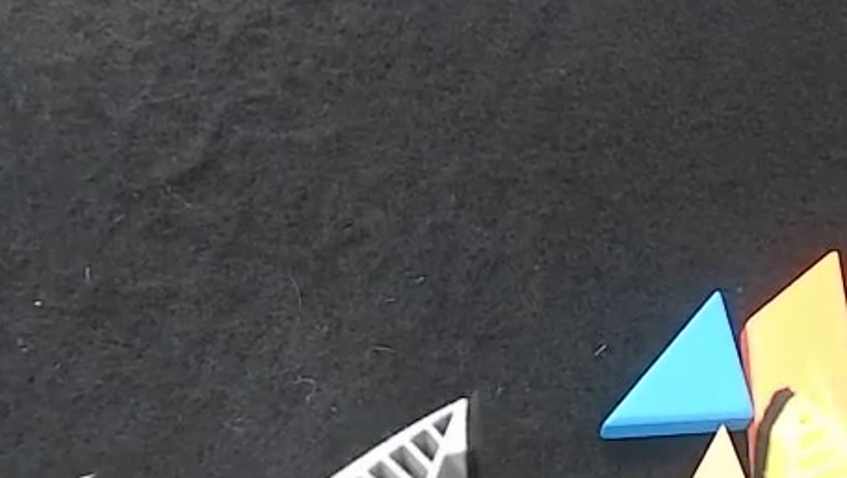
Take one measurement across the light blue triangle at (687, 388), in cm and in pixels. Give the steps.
Actual span ~ 2.3 cm
Opposite edges: (655, 361), (737, 430)
Span in pixels = sqrt((737 - 655)**2 + (430 - 361)**2) = 107 px
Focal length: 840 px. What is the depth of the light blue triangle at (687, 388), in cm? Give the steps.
Depth = focal length * actual span / span in pixels = 840 * 2.3 / 107 = 18.1 cm
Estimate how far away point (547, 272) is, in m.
0.213
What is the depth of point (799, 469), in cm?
11.7
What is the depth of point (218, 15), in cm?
25.0
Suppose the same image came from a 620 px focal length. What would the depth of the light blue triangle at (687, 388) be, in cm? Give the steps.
Depth = focal length * actual span / span in pixels = 620 * 2.3 / 107 = 13.3 cm
